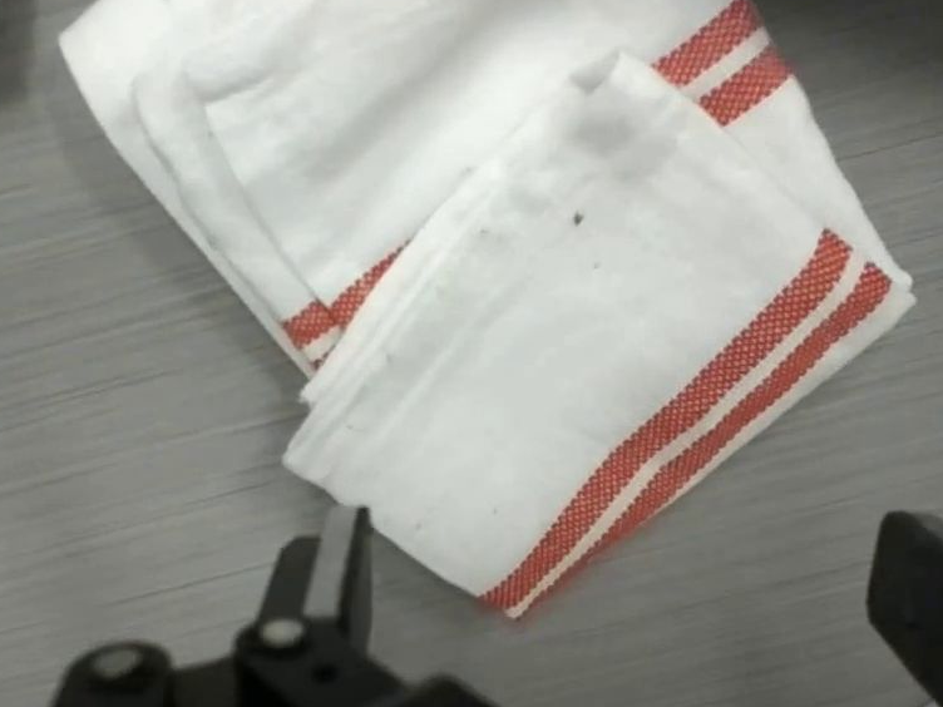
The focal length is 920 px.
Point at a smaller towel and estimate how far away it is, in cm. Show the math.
Location: (519, 275)
Edge pixels: (266, 330), (768, 41)
Apparent size = sqrt((768 - 266)^2 + (330 - 41)^2) = 579 px
Actual size ≈ 15.1 cm
Depth = focal length * actual size / apparent size = 920 * 15.1 / 579 = 24.0 cm
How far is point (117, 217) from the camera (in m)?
0.25
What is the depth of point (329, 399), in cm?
25.4
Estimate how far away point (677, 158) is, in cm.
23.3
